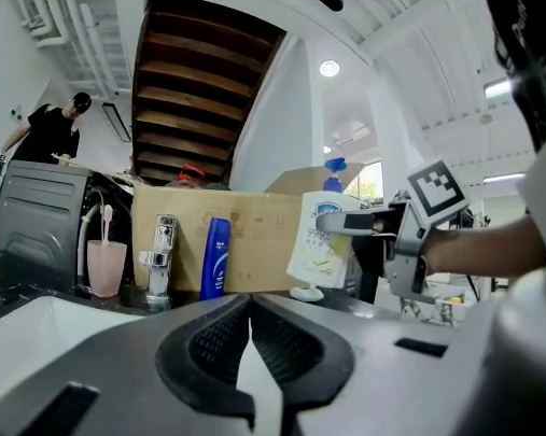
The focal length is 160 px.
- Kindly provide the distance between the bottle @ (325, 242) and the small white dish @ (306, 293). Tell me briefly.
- That's roughly 23.1 cm.
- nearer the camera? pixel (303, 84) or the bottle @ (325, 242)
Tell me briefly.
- Pretty sure it's the bottle @ (325, 242).
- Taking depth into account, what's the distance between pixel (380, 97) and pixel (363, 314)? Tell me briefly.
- It comes to 195.3 cm.
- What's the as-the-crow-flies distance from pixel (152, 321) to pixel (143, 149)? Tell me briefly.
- Straight line: 250.8 cm.
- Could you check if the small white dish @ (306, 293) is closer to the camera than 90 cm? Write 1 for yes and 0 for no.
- 1
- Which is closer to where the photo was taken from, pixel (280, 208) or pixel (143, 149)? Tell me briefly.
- I'd say pixel (280, 208).
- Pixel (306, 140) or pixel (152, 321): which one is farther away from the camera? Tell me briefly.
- That would be pixel (306, 140).
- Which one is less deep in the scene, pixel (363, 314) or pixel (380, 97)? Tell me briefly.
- Pixel (363, 314).
